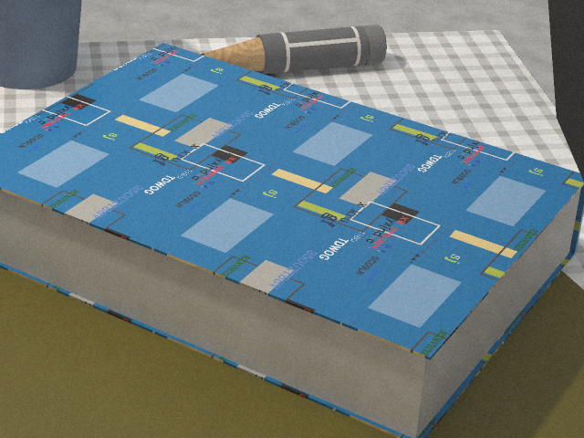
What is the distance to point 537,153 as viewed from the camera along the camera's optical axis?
0.580 meters

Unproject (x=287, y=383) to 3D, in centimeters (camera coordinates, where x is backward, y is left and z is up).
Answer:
(-43.4, 0.1, -5.4)

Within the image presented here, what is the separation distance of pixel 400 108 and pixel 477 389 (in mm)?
204

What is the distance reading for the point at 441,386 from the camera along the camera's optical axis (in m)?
0.421

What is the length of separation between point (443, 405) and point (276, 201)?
0.094 metres

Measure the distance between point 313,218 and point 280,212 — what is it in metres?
0.012

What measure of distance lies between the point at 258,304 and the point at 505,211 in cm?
10.1

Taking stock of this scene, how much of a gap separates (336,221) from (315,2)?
8.300ft

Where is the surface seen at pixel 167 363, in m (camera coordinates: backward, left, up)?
(-0.443, 0.042, -0.048)

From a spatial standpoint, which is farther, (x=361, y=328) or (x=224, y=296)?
(x=224, y=296)

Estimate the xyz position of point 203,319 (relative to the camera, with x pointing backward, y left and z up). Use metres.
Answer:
(-0.443, 0.030, -0.034)

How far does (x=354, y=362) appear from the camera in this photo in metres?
0.414

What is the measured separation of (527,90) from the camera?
0.633 meters

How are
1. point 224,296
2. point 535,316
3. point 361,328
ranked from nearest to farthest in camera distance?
point 361,328 < point 224,296 < point 535,316

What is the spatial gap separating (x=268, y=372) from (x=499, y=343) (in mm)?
83

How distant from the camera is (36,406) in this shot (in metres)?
0.421

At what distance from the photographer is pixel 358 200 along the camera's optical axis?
0.470m

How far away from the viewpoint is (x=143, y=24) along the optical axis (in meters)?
2.797

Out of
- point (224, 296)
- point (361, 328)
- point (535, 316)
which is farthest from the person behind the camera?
point (535, 316)

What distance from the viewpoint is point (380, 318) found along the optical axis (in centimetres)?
41.0

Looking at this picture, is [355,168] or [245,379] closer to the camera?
[245,379]

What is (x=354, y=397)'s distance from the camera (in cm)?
42.1

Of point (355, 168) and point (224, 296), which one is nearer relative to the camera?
point (224, 296)
